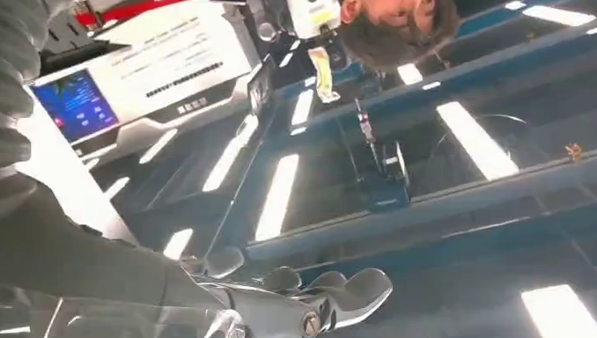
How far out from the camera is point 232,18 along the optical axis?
6.947 m

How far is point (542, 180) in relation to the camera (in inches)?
86.84

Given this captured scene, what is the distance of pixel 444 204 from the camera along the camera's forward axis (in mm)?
2352

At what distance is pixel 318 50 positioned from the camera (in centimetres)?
197.6

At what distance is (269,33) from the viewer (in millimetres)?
2125

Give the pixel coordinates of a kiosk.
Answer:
[134,68]

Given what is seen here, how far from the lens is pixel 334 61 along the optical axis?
2.149 m
